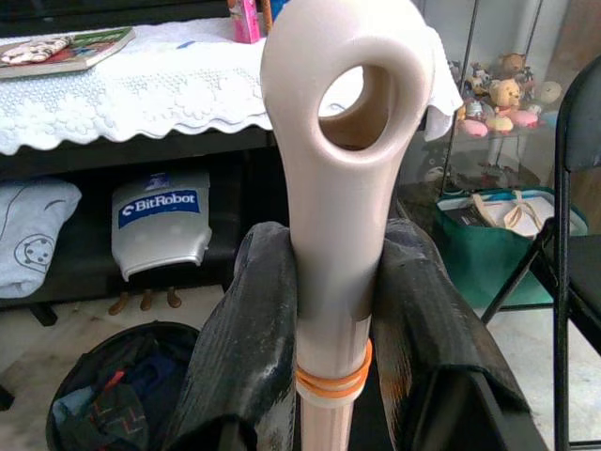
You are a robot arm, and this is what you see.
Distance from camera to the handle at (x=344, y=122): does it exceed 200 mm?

No.

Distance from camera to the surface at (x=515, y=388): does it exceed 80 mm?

No.

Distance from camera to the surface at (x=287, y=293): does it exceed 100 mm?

No.

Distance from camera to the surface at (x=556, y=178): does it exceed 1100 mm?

No.

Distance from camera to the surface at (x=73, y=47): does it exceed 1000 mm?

No.

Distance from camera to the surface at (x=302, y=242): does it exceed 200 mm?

No.

